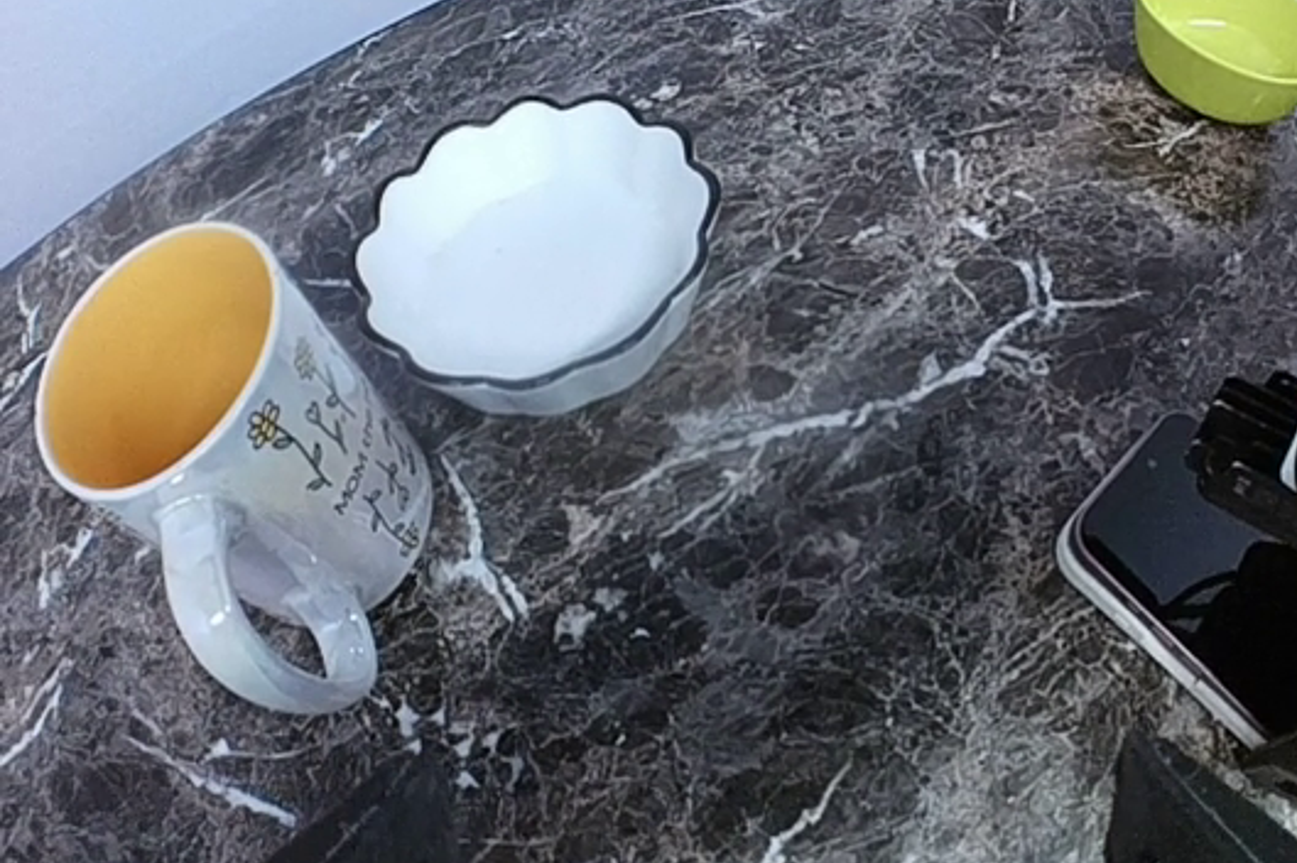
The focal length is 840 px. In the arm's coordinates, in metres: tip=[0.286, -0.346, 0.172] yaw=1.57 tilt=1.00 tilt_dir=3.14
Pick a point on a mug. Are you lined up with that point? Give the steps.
Mug: at (214, 476)
Spot straight below the gripper: (782, 835)
Gap right in the picture: about -0.134 m
Gap up in the picture: about 0.066 m
Picture right, in the arm's axes = (cos(yaw), sin(yaw)) = (cos(1.57), sin(1.57)) = (0.001, 1.000)
Picture up, in the arm's axes = (-sin(yaw), cos(yaw)) = (-1.000, 0.001)
Move = gap right * picture right + gap up * picture up = -0.134 * (0.001, 1.000) + 0.066 * (-1.000, 0.001) = (-0.066, -0.134) m
New position = tip + move = (0.286, -0.346) + (-0.066, -0.134) = (0.220, -0.480) m
Distance to move = sqrt((-0.066)^2 + (-0.134)^2) = 0.149 m
Lined up (within 0.02 m)? 0.149 >= 0.02, so no
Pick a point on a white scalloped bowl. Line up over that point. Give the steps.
White scalloped bowl: at (530, 263)
Spot straight below the gripper: (782, 835)
Gap right in the picture: about -0.098 m
Gap up in the picture: about 0.209 m
Picture right, in the arm's axes = (cos(yaw), sin(yaw)) = (cos(1.57), sin(1.57)) = (0.001, 1.000)
Picture up, in the arm's axes = (-sin(yaw), cos(yaw)) = (-1.000, 0.001)
Move = gap right * picture right + gap up * picture up = -0.098 * (0.001, 1.000) + 0.209 * (-1.000, 0.001) = (-0.209, -0.098) m
New position = tip + move = (0.286, -0.346) + (-0.209, -0.098) = (0.077, -0.444) m
Distance to move = sqrt((-0.209)^2 + (-0.098)^2) = 0.231 m
Already lined up (within 0.02 m)? 0.231 >= 0.02, so no
